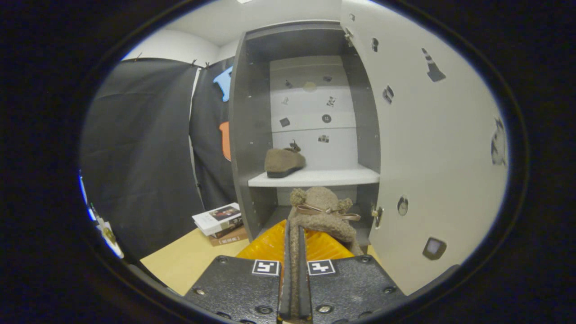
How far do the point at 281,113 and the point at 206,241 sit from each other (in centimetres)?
72.1

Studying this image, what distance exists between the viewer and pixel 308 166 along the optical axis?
1.898 feet

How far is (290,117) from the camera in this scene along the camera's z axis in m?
0.568

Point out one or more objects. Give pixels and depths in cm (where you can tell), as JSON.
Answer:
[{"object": "open shoe cabinet", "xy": [252, 135], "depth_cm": 40.7}, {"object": "pale wooden floor", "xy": [180, 263]}, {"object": "white cabinet door", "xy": [432, 148]}, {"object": "white shelf", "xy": [315, 177], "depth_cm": 37.4}]

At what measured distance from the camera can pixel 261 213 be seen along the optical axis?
0.432 metres

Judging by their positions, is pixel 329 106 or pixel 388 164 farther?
pixel 329 106

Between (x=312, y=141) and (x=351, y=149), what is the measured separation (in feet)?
0.525

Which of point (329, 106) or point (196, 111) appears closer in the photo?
point (329, 106)

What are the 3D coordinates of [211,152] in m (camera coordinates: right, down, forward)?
(-0.538, -0.082, 0.855)

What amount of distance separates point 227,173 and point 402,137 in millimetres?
917

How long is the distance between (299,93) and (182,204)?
1059mm

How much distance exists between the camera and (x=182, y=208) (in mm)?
743

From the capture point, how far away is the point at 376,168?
0.356 meters

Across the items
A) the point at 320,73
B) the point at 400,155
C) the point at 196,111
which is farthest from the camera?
the point at 196,111

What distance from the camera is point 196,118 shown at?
83.5 centimetres

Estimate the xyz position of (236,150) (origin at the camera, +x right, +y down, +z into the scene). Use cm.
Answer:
(-13.1, -3.3, 32.0)

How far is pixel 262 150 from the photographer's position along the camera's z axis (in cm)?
48.0

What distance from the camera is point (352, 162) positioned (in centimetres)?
54.4
